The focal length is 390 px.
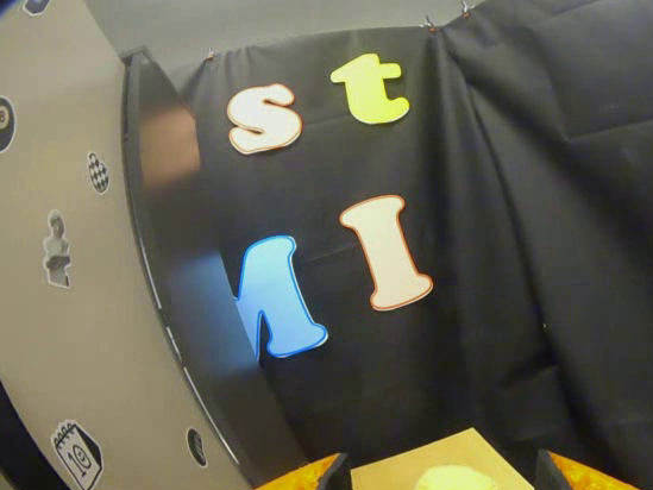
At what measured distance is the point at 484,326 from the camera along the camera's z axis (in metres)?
0.894

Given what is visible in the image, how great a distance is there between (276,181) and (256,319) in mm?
374

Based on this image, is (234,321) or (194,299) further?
(234,321)

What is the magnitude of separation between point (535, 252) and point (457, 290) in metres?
0.247

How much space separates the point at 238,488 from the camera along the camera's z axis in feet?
1.114

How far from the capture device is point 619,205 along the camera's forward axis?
1.916 ft

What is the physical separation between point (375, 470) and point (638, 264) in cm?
79.9

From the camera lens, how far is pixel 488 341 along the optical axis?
886mm

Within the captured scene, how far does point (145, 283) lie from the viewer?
0.367 meters

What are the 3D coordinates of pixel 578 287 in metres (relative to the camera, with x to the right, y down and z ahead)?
(0.538, 0.090, 0.675)

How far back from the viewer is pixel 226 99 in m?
0.923

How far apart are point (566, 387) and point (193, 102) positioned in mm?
1247

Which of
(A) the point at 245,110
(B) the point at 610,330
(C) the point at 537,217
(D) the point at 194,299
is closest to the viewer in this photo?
(D) the point at 194,299

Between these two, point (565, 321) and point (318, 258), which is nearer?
point (565, 321)

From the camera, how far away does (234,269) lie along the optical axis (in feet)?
2.842

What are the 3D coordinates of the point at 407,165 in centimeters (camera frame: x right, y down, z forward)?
(20.6, -24.5, 98.3)

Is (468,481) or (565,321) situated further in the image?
(565,321)

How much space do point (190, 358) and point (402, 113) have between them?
0.912 m

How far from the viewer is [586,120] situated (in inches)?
24.86

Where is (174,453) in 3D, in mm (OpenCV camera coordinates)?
(-160, 203, 284)

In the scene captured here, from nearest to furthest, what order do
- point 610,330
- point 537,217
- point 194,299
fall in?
1. point 194,299
2. point 610,330
3. point 537,217

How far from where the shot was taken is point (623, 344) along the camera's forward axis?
0.570 metres

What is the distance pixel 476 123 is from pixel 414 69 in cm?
29.5
